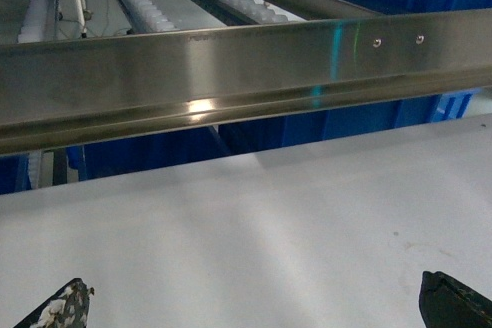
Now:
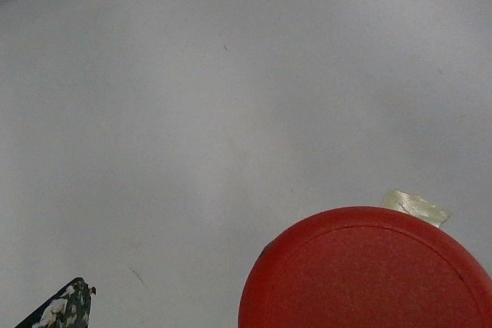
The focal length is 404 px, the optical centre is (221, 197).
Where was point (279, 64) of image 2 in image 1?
[234, 289]
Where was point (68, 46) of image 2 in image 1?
[116, 242]
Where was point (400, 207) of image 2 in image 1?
out of view
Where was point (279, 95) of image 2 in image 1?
[232, 307]
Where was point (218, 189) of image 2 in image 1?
out of view
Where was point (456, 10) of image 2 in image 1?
[315, 284]
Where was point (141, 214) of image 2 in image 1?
out of view
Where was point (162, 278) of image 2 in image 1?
out of view
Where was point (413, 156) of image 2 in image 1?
out of view
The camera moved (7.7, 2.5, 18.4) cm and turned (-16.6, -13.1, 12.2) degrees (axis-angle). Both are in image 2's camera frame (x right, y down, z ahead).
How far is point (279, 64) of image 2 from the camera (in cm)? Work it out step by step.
Match in image 1: (234, 289)
Lens distortion: small
With the camera's turn undone = (234, 289) rotated by (16.6, 13.1, -12.2) degrees = (335, 157)
Shift in y = 157 - 64 = 93 px
Pixels from centre = 157 - 197 = -40 px
Depth = (focal length * move down - pixels from centre * move ahead) / shift = (404 * 2.5 - (-40) * 18.4) / 93 = (1010 - (-736)) / 93 = 1746 / 93 = 18.8 cm
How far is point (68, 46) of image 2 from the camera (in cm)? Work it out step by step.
Match in image 1: (116, 242)
Lens distortion: small
With the camera's turn undone = (116, 242) rotated by (16.6, 13.1, -12.2) degrees = (209, 136)
Shift in x = 209 - 68 = 141 px
Pixels from centre = 209 - 221 = -12 px
Depth = (focal length * move right - pixels from centre * move ahead) / shift = (404 * 7.7 - (-12) * 18.4) / 141 = (3110.8 - (-220.8)) / 141 = 3331.6 / 141 = 23.6 cm
